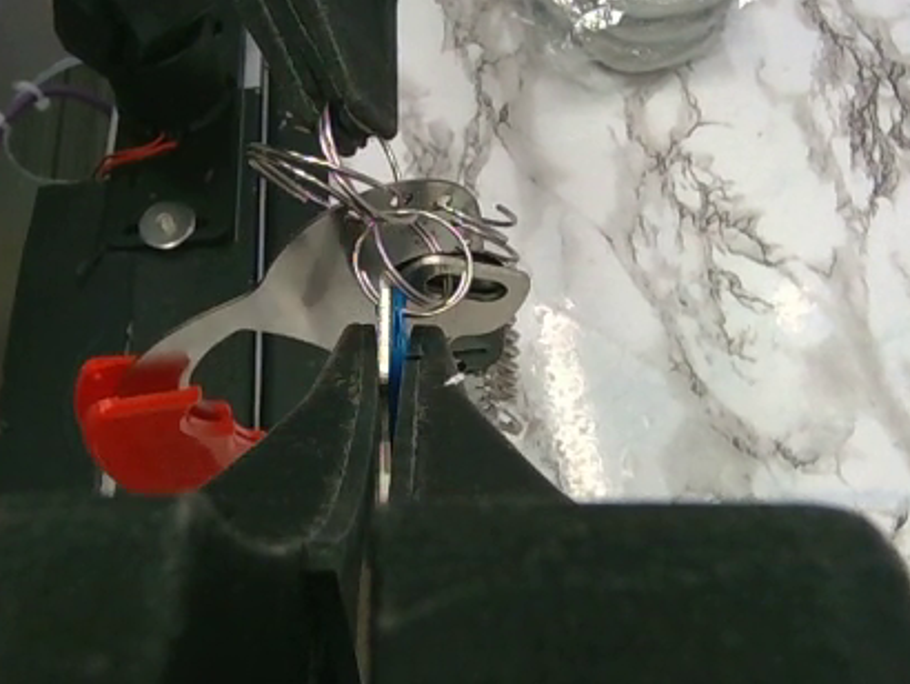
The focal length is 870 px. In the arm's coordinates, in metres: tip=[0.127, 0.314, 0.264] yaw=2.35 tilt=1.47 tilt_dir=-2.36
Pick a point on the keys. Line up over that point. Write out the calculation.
Keys: at (462, 289)
Spot straight below the gripper: (436, 627)
Error right in the image ≈ 0.011 m
Error up in the image ≈ 0.010 m
Image right, in the arm's axes = (cos(yaw), sin(yaw)) = (cos(2.35), sin(2.35)) = (-0.703, 0.711)
Image up, in the arm's axes = (-sin(yaw), cos(yaw)) = (-0.711, -0.703)
Move = error right × image right + error up × image up = 0.011 × (-0.703, 0.711) + 0.010 × (-0.711, -0.703) = (-0.015, 0.001) m
Goal = tip + move = (0.127, 0.314) + (-0.015, 0.001) = (0.112, 0.315) m
Distance to move = √((-0.015)² + 0.001²) = 0.015 m
Lined up before moving (within 0.02 m)? 0.015 < 0.02, so yes
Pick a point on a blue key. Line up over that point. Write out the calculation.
Blue key: at (396, 334)
Spot straight below the gripper: (436, 627)
Error right in the image ≈ 0.001 m
Error up in the image ≈ -0.004 m
Image right, in the arm's axes = (cos(yaw), sin(yaw)) = (cos(2.35), sin(2.35)) = (-0.703, 0.711)
Image up, in the arm's axes = (-sin(yaw), cos(yaw)) = (-0.711, -0.703)
Move = error right × image right + error up × image up = 0.001 × (-0.703, 0.711) + (-0.004) × (-0.711, -0.703) = (0.002, 0.004) m
Goal = tip + move = (0.127, 0.314) + (0.002, 0.004) = (0.129, 0.318) m
Distance to move = √(0.002² + 0.004²) = 0.004 m
Lined up before moving (within 0.02 m)? 0.004 < 0.02, so yes
